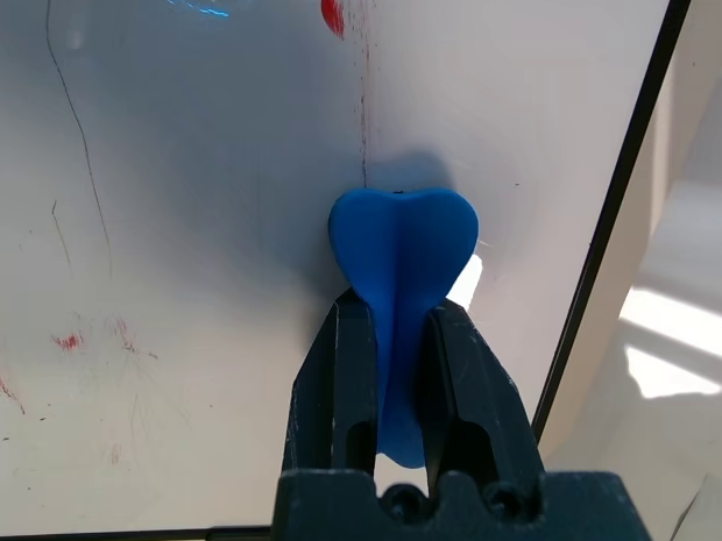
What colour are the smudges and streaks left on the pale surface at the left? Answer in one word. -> Red
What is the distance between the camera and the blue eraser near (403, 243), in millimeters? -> Roughly 107 millimeters.
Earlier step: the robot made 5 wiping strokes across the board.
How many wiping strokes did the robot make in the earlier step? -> The robot made 5 wiping strokes.
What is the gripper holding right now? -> The gripper is holding a blue object with a two-lobed end, which looks like an eraser or sponge.
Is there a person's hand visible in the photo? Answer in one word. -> No
